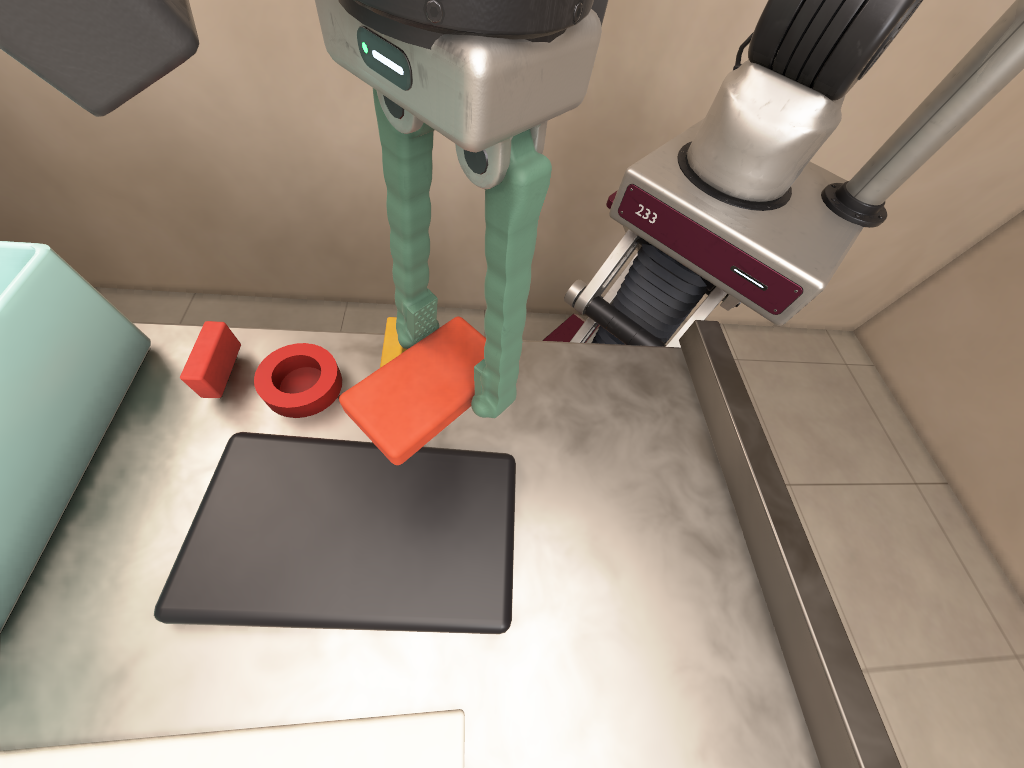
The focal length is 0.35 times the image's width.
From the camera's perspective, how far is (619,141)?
107.5 cm

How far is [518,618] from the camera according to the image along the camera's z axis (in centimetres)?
34.4

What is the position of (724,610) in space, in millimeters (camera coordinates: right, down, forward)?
(203, 216, 371)

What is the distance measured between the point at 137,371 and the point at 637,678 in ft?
1.88

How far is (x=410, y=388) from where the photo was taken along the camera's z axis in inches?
8.51

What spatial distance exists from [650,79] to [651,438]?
965 mm

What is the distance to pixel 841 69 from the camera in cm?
39.7

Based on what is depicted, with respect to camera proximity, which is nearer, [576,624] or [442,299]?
[576,624]

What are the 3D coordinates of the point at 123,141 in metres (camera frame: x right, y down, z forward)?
(-1.012, -0.632, 1.014)

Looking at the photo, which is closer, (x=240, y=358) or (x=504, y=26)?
(x=504, y=26)

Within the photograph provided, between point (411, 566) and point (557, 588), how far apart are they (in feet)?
0.44

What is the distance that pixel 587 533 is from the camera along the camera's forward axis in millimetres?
390

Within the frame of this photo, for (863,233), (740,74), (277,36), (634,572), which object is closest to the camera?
(634,572)

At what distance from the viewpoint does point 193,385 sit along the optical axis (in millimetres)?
372

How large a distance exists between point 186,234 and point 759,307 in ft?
5.30

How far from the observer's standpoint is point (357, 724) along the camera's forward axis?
0.29 meters

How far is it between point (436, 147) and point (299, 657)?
1.15 metres

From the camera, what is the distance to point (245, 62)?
0.89 m

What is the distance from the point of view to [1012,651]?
1.22 metres

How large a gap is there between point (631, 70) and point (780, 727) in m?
1.21

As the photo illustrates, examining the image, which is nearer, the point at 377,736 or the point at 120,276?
the point at 377,736

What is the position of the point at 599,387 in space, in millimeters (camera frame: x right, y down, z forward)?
(109, 4, 483)

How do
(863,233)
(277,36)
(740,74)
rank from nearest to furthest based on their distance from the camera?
(740,74) < (277,36) < (863,233)
